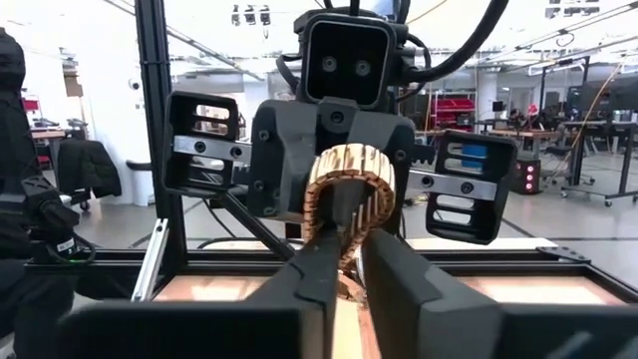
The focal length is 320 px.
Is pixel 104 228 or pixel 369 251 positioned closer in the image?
pixel 369 251

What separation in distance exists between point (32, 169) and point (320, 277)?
0.838 m

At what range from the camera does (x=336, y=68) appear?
0.180 m

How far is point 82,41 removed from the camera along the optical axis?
376.5 centimetres

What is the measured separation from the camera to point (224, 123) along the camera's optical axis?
0.599 feet

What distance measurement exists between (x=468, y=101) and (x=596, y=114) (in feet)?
4.963

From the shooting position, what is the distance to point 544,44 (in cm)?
471.0

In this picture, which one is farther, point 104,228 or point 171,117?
point 104,228

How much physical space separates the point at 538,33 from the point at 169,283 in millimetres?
5897

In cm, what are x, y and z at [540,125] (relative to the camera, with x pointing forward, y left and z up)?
(455.7, -314.1, 79.4)

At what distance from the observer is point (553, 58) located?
4710 mm

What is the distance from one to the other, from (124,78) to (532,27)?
5.632m

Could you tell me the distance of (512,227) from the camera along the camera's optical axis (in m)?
3.192

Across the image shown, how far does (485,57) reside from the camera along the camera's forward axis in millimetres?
4787

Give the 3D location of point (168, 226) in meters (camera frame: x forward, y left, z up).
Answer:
(0.571, 0.264, -0.080)

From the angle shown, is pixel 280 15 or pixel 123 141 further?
pixel 280 15

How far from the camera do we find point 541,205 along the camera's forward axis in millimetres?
3842

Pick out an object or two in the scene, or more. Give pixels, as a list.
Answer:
- brown segmented band (343,171)
